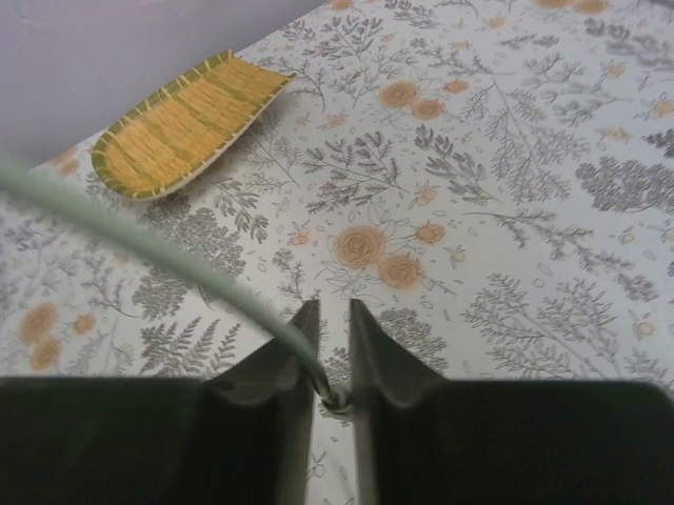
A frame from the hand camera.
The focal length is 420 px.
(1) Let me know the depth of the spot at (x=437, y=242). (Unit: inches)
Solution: 12.1 inches
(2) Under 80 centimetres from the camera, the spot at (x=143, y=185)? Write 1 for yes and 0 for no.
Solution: 1
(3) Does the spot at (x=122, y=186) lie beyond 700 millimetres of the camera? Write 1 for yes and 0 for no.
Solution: 0
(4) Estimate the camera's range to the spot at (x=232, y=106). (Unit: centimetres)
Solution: 45.0 centimetres
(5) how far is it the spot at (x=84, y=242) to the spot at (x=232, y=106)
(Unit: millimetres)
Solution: 209 millimetres
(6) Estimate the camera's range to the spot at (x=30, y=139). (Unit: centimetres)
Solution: 54.4 centimetres
